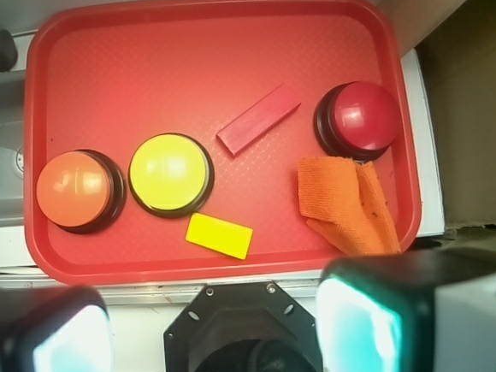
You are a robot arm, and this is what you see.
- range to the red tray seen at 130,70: 31.5 cm
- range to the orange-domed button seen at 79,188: 26.9 cm
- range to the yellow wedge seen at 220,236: 29.6 cm
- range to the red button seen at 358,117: 26.9 cm
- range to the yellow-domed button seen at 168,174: 28.0 cm
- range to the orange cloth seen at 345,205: 25.4 cm
